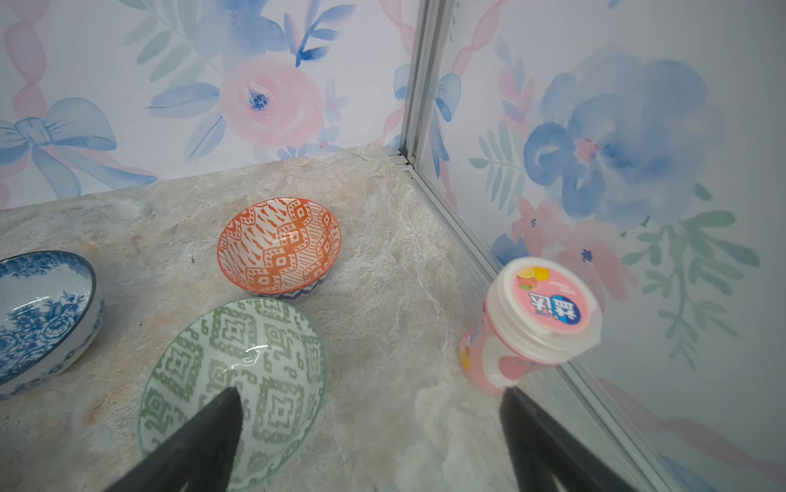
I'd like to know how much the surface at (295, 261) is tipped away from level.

8°.

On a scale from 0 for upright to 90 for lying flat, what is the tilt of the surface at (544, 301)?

88°.

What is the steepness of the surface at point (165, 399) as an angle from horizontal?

70°.

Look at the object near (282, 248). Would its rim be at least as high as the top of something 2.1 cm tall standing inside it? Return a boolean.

True

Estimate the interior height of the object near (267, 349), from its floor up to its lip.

4.4 cm.

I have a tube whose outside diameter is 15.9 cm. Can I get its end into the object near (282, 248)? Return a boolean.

False

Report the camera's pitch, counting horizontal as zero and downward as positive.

48°.

